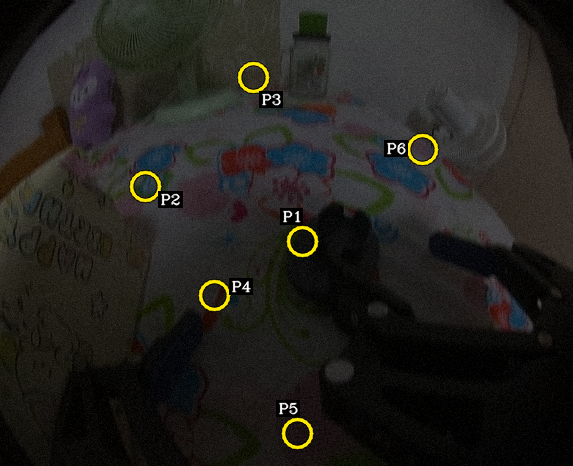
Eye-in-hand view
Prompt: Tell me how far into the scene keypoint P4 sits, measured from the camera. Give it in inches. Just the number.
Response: 4.8

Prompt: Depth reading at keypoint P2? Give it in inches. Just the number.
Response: 7.3

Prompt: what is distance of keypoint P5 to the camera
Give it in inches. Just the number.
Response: 3.1

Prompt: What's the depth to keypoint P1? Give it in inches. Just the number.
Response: 5.5

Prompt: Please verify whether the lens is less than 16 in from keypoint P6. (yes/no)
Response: yes

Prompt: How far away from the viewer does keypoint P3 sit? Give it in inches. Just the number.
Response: 13.4

